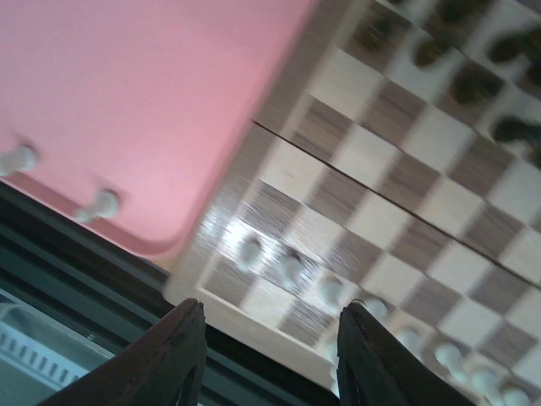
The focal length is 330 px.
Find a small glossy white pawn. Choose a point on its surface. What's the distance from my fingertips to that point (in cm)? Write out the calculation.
Where the fingertips would meet: pixel (274, 319), depth ≈ 9.5 cm
Small glossy white pawn: pixel (106, 205), depth ≈ 23.9 cm
Ahead = object depth − fingertip depth = 23.9 − 9.5 = 14.4 cm
Right of the fingertips ≈ -12.1 cm
Down from the fingertips ≈ -3.2 cm
Straight-line distance = √(ahead² + right² + down²) = √(14.4² + (-12.1)² + (-3.2)²) = 19.1 cm
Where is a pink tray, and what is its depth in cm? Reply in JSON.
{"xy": [133, 96], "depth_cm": 22.4}
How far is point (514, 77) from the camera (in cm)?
18.0
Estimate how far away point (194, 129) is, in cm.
22.6
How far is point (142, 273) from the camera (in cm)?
29.0
